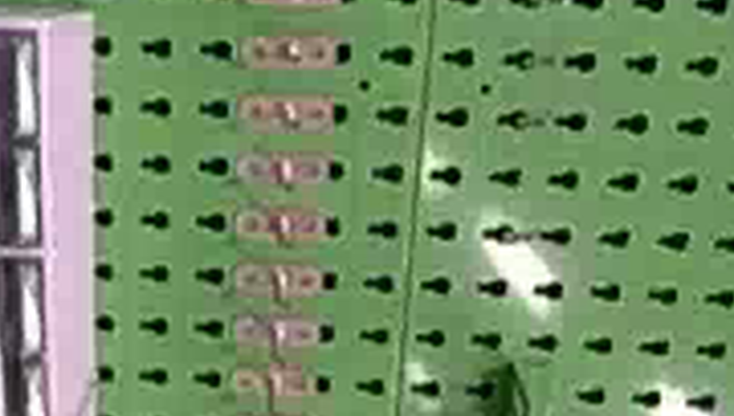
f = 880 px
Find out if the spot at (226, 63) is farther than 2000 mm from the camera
No

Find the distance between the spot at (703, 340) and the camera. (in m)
0.834 m

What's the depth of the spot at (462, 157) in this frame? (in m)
0.769 m

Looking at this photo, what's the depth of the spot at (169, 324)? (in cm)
77.9 cm

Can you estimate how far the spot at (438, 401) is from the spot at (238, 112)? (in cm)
32.2 cm

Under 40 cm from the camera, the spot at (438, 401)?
No

